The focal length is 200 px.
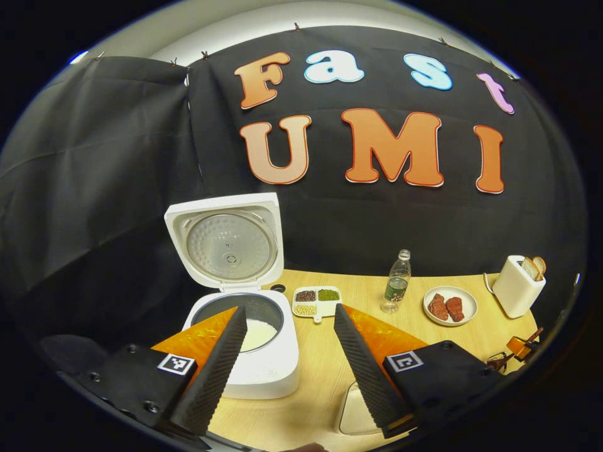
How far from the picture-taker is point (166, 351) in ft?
0.222

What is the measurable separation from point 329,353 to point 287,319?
0.543ft

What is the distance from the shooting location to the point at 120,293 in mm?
491

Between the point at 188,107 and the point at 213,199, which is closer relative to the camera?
the point at 213,199

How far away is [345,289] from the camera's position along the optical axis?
666 mm

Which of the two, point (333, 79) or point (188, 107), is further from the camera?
point (188, 107)

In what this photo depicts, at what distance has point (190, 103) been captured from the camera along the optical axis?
0.815m

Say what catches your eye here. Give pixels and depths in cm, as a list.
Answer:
- rice cooker (255, 351): 26.9 cm

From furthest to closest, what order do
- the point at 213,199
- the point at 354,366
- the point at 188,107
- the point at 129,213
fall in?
1. the point at 188,107
2. the point at 129,213
3. the point at 213,199
4. the point at 354,366

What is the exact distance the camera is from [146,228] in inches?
25.76

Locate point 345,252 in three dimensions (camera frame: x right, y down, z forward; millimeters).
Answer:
(177, 117, 780)

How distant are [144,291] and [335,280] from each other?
80.3cm

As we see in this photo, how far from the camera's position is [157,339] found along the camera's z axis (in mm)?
625

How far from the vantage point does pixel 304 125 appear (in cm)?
68.9

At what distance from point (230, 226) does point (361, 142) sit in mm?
541

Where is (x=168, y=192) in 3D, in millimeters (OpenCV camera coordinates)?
(-614, -182, 774)

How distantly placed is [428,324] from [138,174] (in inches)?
47.71

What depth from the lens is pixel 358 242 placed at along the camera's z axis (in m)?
0.749
